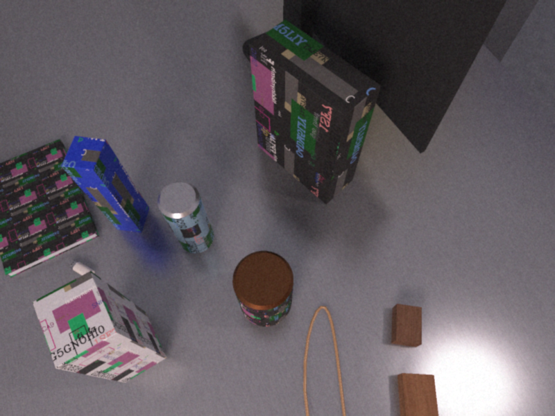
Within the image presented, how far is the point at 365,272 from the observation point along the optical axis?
617 millimetres

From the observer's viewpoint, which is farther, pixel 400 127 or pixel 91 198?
pixel 400 127

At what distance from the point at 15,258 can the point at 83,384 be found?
0.706 ft

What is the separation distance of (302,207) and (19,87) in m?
0.581

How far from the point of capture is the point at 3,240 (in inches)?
24.82

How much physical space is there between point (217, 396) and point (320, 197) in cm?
32.4

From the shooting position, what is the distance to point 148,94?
0.772 metres

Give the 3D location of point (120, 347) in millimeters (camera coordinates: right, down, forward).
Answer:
(-163, 145, 432)

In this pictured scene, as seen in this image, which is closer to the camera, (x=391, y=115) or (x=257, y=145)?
(x=391, y=115)

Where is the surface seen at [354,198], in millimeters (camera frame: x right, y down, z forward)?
(123, -15, 672)

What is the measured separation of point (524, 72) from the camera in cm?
199.5

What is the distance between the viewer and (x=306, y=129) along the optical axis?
0.553m

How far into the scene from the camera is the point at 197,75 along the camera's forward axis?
792 mm

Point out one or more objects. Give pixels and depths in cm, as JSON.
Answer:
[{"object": "box", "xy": [106, 182], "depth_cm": 51.6}, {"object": "block", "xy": [406, 325], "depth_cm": 55.7}, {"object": "can", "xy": [263, 288], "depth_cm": 49.6}]

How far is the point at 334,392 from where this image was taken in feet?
1.788

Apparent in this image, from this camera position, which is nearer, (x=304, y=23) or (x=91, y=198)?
(x=91, y=198)

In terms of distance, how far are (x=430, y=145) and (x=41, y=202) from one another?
25.38 inches

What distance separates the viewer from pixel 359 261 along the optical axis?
0.625 m
